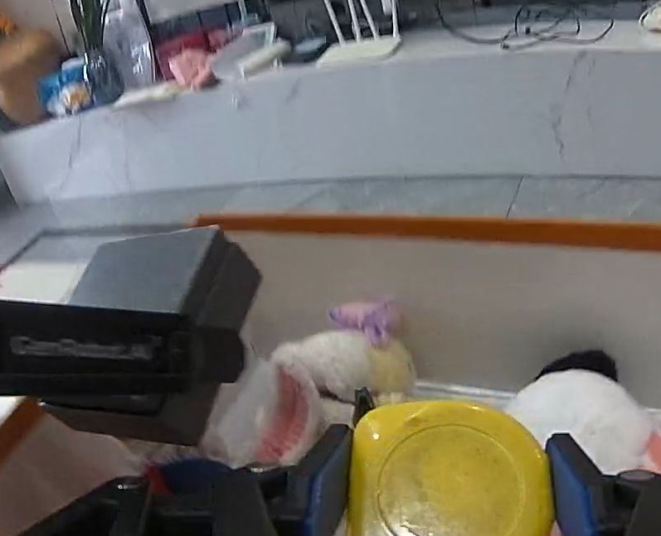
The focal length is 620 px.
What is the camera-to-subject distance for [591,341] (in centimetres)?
28.2

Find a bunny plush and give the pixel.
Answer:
(314, 377)

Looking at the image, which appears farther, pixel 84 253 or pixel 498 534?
pixel 84 253

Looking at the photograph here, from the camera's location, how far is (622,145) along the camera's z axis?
4.071 ft

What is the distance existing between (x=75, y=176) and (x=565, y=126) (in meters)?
1.77

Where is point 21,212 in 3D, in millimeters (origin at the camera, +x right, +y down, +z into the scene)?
(-1359, -246, 2418)

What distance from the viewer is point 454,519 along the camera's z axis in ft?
0.33

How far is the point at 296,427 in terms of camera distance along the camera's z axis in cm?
25.6

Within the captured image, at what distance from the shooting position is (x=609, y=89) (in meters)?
1.19

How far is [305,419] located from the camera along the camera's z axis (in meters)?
0.26

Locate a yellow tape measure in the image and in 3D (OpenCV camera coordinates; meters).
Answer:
(451,497), at (0.021, 0.041, 0.103)

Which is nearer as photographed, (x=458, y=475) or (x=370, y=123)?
(x=458, y=475)

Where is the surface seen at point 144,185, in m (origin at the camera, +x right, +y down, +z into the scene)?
(-0.648, -0.281, 2.041)

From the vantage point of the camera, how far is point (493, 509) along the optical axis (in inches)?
3.95

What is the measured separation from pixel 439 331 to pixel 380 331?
1.31 inches

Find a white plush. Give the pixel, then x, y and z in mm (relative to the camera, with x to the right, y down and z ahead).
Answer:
(588, 410), at (103, 58, 227)

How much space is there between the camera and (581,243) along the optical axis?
259mm

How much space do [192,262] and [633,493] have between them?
0.15 m

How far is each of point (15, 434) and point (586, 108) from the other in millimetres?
1283

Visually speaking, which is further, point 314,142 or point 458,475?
point 314,142
